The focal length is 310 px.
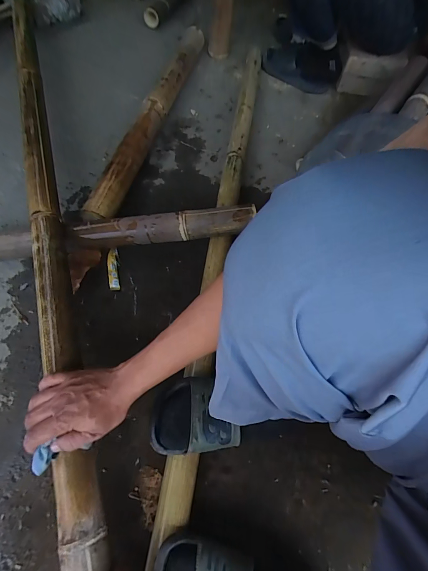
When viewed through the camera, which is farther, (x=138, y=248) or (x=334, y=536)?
(x=138, y=248)

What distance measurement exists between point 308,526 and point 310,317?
22.27 inches

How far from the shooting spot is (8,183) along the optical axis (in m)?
0.91

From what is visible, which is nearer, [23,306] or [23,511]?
[23,511]

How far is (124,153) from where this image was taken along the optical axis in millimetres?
891

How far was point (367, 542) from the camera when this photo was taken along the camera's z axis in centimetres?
51.3

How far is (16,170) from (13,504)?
86.2cm

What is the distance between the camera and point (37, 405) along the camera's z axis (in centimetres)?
44.7

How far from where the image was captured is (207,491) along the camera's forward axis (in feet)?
1.77

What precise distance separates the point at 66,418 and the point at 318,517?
448 mm

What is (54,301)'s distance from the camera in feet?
1.81

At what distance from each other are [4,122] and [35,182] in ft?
2.02

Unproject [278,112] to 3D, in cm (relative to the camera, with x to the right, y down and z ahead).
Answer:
(23.6, -63.6, 114.6)

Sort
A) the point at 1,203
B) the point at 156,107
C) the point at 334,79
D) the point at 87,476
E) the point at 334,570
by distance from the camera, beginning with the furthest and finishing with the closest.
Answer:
the point at 334,79 → the point at 156,107 → the point at 1,203 → the point at 334,570 → the point at 87,476

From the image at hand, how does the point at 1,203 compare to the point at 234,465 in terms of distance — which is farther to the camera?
the point at 1,203

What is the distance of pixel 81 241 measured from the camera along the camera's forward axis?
0.72 meters

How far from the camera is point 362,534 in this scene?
51.9 centimetres

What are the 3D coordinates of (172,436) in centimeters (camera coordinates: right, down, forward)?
(-6.3, 23.1, 47.6)

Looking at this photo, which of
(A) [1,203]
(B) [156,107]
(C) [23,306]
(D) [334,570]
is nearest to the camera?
(D) [334,570]

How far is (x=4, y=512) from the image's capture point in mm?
507

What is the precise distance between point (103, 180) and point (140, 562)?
31.99 inches

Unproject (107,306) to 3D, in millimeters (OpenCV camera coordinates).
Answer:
(-242, 48, 703)

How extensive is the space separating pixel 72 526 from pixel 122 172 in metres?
0.74
